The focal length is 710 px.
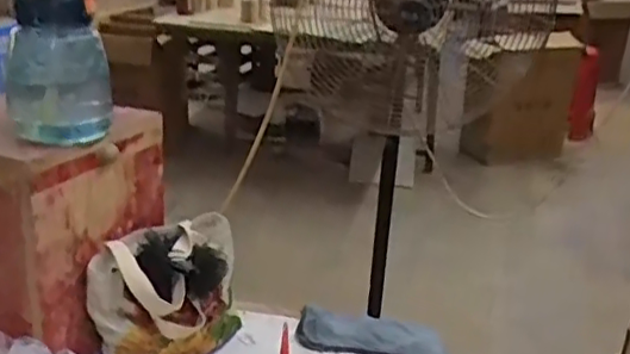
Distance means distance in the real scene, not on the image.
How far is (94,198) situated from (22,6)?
23.5cm

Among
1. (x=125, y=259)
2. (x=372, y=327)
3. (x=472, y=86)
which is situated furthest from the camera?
(x=472, y=86)

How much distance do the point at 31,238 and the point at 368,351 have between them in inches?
18.80

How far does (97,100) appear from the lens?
0.813 metres

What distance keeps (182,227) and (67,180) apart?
19.7 centimetres

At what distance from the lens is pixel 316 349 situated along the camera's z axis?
98.6 centimetres

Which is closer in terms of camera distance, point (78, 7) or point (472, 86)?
point (78, 7)

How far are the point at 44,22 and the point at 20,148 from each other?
5.62 inches

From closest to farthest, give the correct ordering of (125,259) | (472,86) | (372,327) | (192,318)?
(125,259)
(192,318)
(372,327)
(472,86)

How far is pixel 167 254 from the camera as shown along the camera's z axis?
35.49 inches

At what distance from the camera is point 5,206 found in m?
0.766

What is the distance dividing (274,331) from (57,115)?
0.447m

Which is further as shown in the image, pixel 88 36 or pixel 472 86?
pixel 472 86

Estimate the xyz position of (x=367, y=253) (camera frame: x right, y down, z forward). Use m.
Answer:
(0.198, 0.290, 2.694)

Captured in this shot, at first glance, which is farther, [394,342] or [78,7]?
[394,342]

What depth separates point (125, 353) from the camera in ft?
2.839

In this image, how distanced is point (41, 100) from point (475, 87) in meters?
0.967

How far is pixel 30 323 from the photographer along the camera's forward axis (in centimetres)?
81.7

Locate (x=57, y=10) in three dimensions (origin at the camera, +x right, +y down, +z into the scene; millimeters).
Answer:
(-278, -179, 769)

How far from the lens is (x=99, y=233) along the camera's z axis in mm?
874

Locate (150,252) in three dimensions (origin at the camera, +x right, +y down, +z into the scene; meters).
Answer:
(-0.206, 0.094, 0.882)

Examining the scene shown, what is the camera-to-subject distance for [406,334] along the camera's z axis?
1.024 m

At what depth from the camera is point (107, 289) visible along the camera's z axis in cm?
84.7
